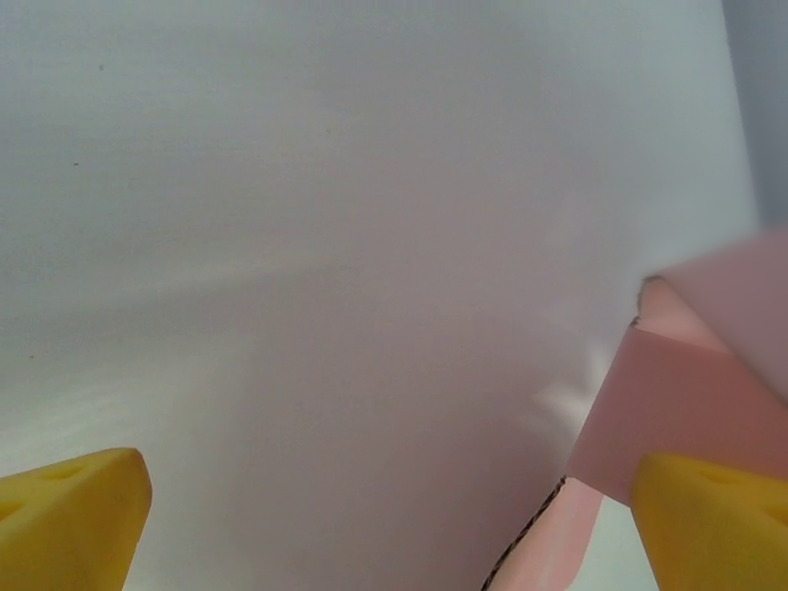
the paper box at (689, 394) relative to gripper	Right 2.5 in, up 0.3 in, forward 0.6 in
